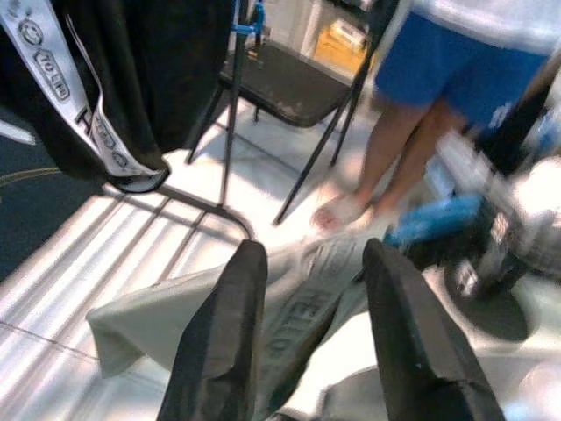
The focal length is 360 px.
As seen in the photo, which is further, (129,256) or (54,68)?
(129,256)

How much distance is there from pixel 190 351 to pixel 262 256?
0.109 ft

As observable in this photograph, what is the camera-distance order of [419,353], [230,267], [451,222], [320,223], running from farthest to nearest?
[320,223] > [451,222] > [230,267] > [419,353]

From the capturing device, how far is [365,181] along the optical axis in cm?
117.2

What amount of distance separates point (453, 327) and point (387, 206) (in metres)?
1.22

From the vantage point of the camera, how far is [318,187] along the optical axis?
4.240 feet

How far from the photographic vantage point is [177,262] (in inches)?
36.83

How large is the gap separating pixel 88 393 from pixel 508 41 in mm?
1164

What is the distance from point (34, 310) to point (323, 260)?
832 millimetres

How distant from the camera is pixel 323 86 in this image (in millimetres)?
1021

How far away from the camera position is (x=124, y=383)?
2.387 ft

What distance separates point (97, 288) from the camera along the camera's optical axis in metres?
0.84

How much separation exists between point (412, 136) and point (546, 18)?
416 millimetres

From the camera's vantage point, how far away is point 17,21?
0.26 metres

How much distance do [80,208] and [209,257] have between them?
378mm

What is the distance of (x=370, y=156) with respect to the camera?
1111 mm

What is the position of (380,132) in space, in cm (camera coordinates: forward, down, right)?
(104.7, -22.9, 28.6)

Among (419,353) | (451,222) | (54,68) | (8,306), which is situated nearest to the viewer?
(419,353)

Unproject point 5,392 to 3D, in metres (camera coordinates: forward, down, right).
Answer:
(0.669, 0.344, -0.526)

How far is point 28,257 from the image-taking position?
0.84 meters

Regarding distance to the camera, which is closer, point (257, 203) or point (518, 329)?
point (518, 329)

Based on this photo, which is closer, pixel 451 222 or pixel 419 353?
pixel 419 353

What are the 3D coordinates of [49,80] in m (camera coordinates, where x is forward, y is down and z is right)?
(0.289, -0.107, -0.193)
